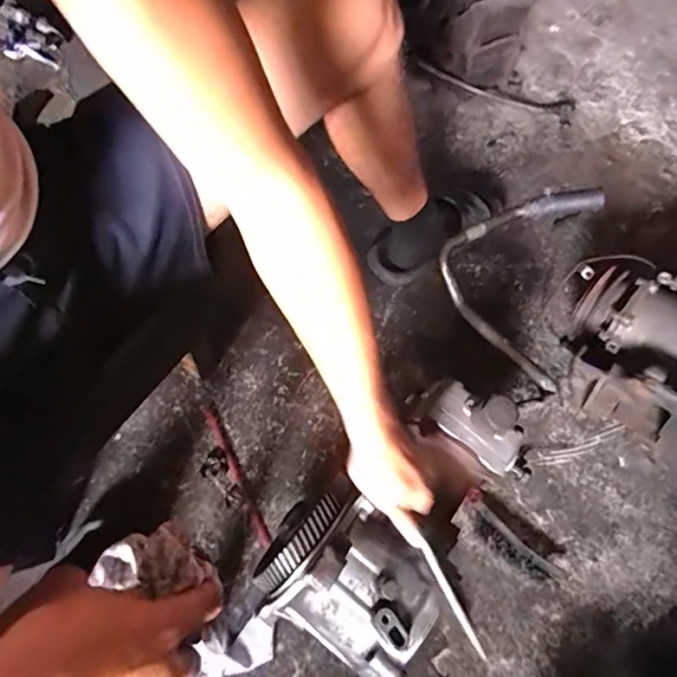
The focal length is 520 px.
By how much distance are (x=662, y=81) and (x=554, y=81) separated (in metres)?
0.25

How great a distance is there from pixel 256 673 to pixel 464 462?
0.36 metres

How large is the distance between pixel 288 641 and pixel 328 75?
0.66 metres

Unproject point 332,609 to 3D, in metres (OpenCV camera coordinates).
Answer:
(-0.006, 0.276, 0.527)

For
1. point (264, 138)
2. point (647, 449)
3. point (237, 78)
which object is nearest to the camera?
point (237, 78)

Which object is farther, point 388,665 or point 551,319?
point 551,319

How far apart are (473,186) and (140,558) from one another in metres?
0.83

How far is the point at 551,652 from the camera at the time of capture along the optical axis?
65.4 cm

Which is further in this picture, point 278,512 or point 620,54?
point 620,54

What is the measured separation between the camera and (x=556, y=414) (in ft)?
2.62

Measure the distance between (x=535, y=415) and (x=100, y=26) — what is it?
74.7cm

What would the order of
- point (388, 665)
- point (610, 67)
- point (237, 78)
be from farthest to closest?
point (610, 67), point (388, 665), point (237, 78)

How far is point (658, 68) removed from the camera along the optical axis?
1199 millimetres

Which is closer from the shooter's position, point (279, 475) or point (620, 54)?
point (279, 475)

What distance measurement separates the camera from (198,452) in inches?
29.32

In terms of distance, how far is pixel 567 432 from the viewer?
0.79 meters

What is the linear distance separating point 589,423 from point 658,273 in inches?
9.56

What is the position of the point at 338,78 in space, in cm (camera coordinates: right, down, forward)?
(0.0, -25.1, 49.8)

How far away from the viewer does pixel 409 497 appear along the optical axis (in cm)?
49.7

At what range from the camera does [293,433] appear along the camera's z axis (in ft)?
2.52

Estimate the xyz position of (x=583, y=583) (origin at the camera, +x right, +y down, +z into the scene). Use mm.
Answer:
(327, 328, 691)

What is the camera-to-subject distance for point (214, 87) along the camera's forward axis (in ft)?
0.92

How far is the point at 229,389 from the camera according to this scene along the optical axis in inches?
31.16
